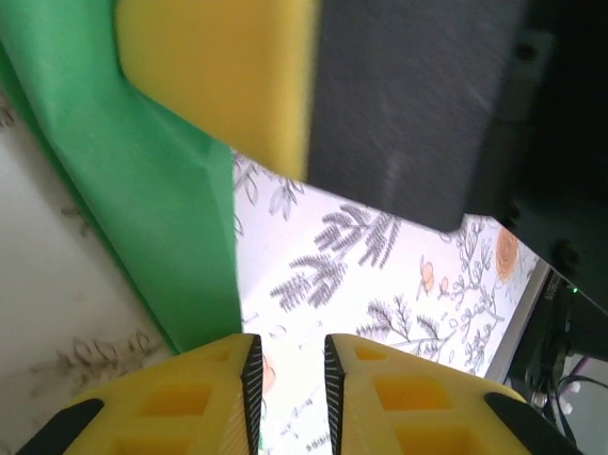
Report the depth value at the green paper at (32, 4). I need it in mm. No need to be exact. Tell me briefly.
I'd estimate 61mm.
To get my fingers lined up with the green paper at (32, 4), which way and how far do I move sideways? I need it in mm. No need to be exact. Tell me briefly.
40mm to the left to line up with the green paper at (32, 4).
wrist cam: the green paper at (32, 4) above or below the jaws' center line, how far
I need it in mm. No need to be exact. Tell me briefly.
71mm up in the tool frame.
